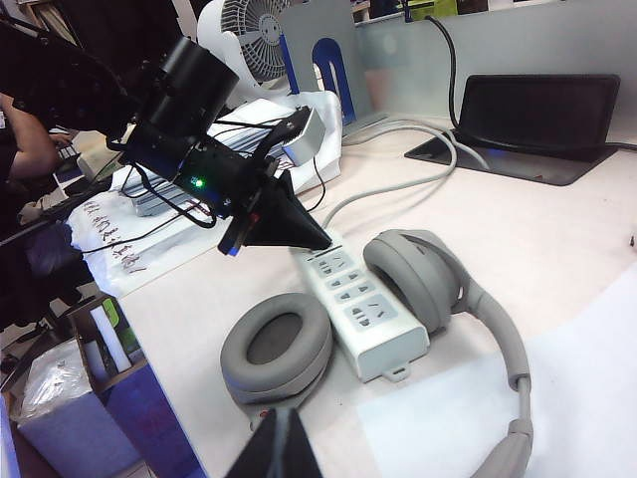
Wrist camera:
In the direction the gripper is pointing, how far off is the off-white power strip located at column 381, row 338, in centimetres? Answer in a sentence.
For the fingertips to be even with the off-white power strip located at column 381, row 338, the arm must advance 17.4 cm.
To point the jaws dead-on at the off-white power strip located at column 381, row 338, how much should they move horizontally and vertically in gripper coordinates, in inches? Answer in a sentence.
To center the off-white power strip located at column 381, row 338 on the tool axis, the gripper moves 1.8 in right and 5.7 in down.
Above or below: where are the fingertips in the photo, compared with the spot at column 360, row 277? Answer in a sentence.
In the photo, the fingertips are below the spot at column 360, row 277.
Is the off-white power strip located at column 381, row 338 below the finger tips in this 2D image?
No.
